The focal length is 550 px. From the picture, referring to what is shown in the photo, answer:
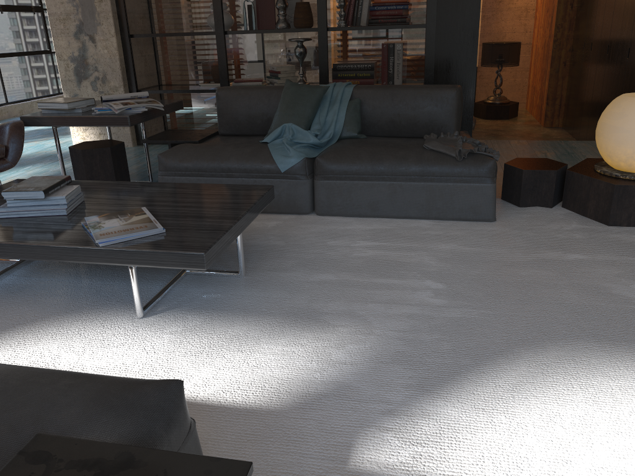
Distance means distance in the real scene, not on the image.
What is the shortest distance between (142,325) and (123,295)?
30cm

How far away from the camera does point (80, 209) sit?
251 cm

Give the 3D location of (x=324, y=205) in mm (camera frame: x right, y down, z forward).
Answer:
(42, -191, 3232)

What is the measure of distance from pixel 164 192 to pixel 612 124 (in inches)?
93.6

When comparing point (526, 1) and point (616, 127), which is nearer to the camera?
point (616, 127)

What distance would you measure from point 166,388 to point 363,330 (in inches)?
39.2

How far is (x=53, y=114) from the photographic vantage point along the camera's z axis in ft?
12.0

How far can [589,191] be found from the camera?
3041 mm

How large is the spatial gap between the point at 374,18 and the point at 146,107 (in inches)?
93.6

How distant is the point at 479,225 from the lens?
9.95 ft

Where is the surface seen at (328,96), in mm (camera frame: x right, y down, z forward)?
(70, -920, 3571)

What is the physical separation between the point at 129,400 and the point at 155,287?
1360 millimetres

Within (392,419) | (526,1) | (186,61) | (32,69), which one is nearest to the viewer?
(392,419)

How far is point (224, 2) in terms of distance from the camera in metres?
5.46

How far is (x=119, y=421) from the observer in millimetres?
1047

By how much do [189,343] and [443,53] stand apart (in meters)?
3.62

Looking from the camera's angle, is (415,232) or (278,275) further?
(415,232)

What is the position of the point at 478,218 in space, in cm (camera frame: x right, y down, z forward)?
(90, -11, 307)

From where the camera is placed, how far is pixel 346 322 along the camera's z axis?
210 cm

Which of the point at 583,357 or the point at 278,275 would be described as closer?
the point at 583,357

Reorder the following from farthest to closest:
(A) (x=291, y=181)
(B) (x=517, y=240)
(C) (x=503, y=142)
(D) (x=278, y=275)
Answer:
(C) (x=503, y=142) > (A) (x=291, y=181) > (B) (x=517, y=240) > (D) (x=278, y=275)

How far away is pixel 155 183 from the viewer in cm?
290

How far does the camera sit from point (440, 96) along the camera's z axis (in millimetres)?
3419
